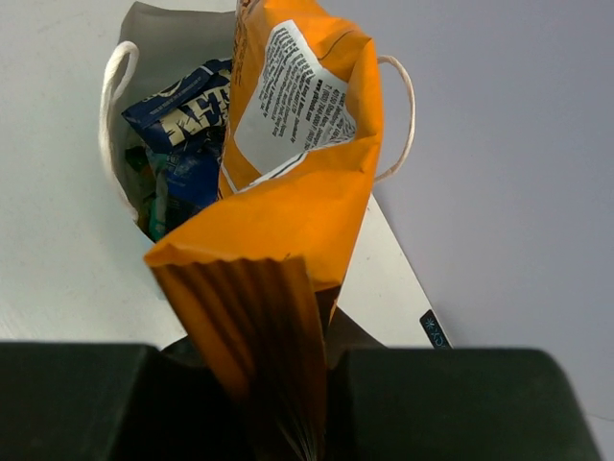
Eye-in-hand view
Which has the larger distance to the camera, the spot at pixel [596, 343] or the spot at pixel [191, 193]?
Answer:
Looks like the spot at pixel [596, 343].
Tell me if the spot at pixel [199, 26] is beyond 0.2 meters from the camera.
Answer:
Yes.
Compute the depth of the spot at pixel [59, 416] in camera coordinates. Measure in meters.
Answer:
The camera is 0.030 meters from the spot at pixel [59, 416].
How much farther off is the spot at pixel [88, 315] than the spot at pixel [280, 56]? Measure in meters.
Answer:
Depth difference is 0.288 meters.
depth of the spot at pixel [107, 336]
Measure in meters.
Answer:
I'd estimate 0.435 meters.
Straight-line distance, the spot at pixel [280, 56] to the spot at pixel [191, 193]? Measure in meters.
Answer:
It's about 0.218 meters.
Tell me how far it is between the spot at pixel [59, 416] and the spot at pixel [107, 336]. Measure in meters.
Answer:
Looks like 0.468 meters.
